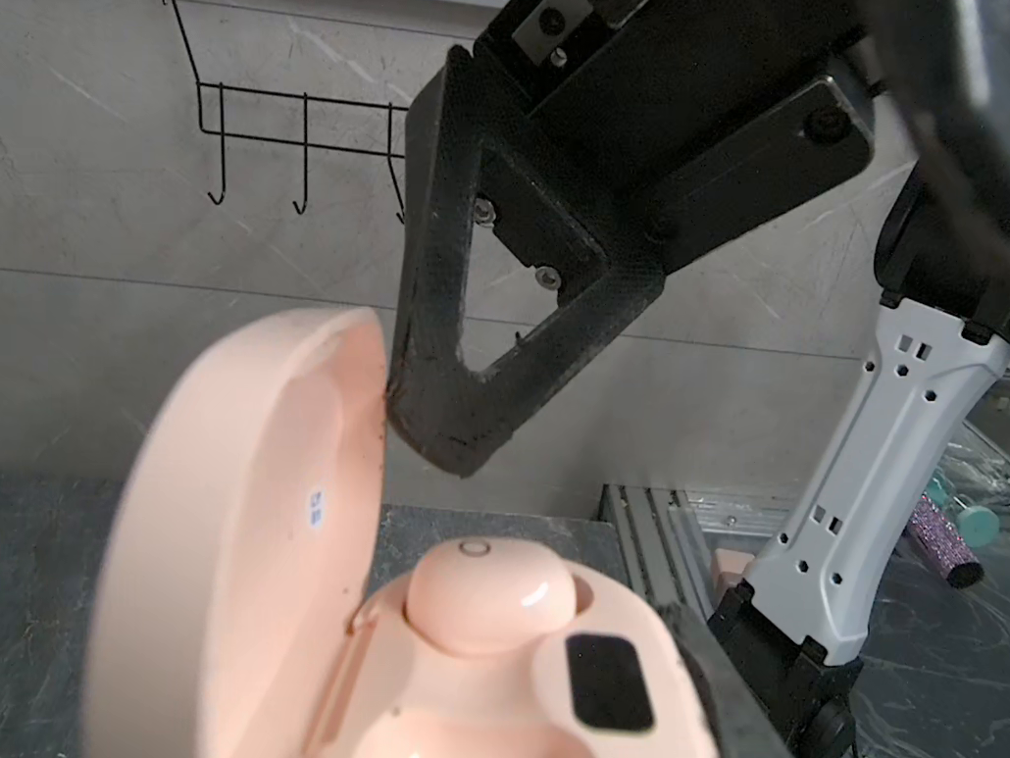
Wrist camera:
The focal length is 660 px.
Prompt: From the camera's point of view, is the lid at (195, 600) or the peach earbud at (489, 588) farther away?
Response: the peach earbud

